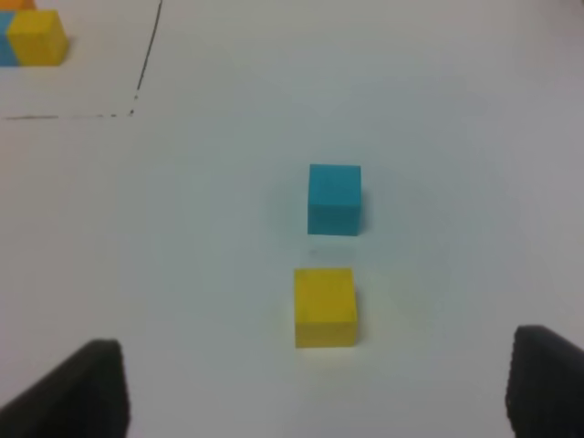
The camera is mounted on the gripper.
Is it more than 24 centimeters from the camera to the loose blue block at (x=335, y=197)?
=> Yes.
From the camera, how far is the loose yellow block at (x=326, y=306)? (in cm) A rough figure will do. Number only.
=> 36
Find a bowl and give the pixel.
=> Bowl not visible.
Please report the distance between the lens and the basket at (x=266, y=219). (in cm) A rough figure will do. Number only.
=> Not in frame.
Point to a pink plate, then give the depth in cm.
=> Can't see any pink plate.
